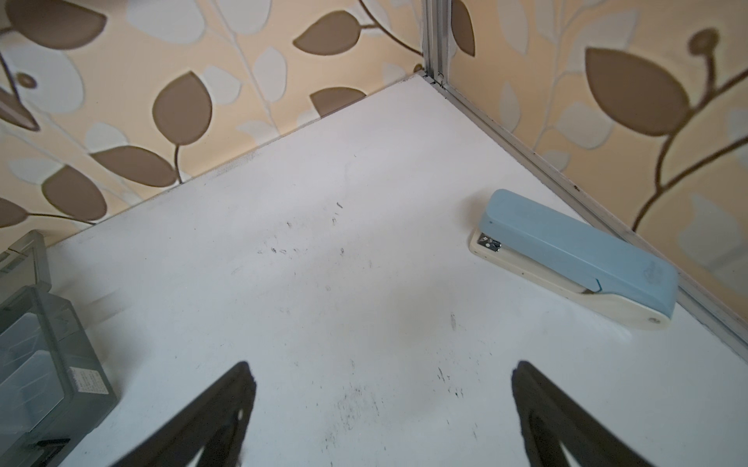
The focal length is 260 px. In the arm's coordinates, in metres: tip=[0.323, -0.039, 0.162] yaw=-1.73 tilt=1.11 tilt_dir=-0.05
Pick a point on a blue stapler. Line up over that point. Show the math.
Blue stapler: at (585, 265)
Going straight down, the gripper lands at: (420, 411)
Gap right in the picture ≈ 0.137 m
Gap up in the picture ≈ 0.085 m
Picture right, in the arm's axes = (cos(yaw), sin(yaw)) = (cos(-1.73), sin(-1.73)) = (-0.159, -0.987)
Picture up, in the arm's axes = (-sin(yaw), cos(yaw)) = (0.987, -0.159)
Move = gap right × picture right + gap up × picture up = 0.137 × (-0.159, -0.987) + 0.085 × (0.987, -0.159) = (0.062, -0.149) m
Target = tip + move = (0.323, -0.039) + (0.062, -0.149) = (0.385, -0.188) m
Distance to move = √(0.062² + (-0.149)²) = 0.161 m
Lined up before the move (within 0.02 m)? 0.161 ≥ 0.02, so no
